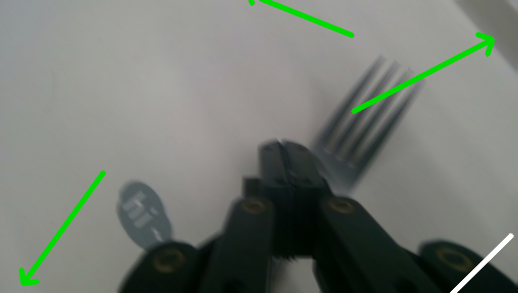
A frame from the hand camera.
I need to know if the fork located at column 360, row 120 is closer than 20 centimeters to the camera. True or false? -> true
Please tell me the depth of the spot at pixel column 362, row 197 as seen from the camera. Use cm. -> roughly 11.1 centimeters
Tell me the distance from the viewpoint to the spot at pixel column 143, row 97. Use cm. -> roughly 12.1 centimeters
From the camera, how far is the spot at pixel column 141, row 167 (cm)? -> roughly 11.5 centimeters
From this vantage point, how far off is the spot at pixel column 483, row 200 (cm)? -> roughly 11.2 centimeters
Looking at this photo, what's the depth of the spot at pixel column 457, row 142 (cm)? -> roughly 11.7 centimeters
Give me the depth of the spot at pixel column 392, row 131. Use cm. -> roughly 11.8 centimeters
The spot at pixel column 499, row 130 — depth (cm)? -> roughly 11.8 centimeters
